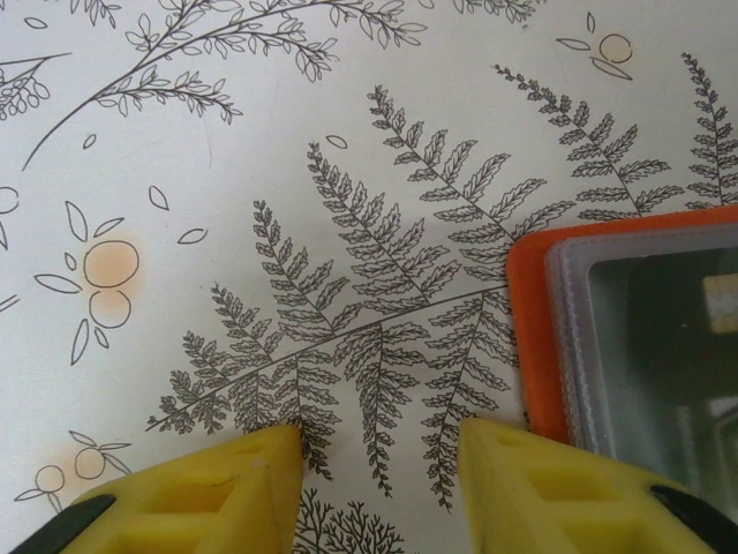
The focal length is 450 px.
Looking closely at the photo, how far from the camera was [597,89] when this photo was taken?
0.102m

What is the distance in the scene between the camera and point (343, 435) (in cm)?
9.5

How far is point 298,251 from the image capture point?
0.328 feet

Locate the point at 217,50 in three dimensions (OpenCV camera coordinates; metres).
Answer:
(-0.037, -0.054, 0.106)

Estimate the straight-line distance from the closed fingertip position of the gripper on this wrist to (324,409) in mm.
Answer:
14

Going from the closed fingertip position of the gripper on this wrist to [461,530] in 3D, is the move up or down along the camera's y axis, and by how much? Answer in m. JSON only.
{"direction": "down", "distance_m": 0.018}

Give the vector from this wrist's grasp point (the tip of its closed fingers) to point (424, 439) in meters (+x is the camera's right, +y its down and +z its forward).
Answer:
(0.009, 0.000, 0.001)

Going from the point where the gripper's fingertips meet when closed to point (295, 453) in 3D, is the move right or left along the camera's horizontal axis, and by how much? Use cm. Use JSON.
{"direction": "left", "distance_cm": 1.7}

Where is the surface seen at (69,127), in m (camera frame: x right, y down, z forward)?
(-0.072, -0.035, 0.105)

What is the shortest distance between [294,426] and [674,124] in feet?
0.349

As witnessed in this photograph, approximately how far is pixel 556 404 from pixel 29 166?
0.130 meters

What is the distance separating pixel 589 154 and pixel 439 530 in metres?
0.088

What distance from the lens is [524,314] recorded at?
95mm

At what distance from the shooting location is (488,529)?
0.072m

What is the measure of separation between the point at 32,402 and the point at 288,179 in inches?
2.95

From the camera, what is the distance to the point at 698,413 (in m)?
0.085

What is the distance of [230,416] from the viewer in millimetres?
96

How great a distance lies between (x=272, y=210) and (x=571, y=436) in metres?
0.079

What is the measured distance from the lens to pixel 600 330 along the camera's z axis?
8.8 centimetres

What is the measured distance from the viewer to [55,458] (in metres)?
0.096

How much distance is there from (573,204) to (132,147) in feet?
0.334

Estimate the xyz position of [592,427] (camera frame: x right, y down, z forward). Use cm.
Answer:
(4.2, 2.9, 8.6)
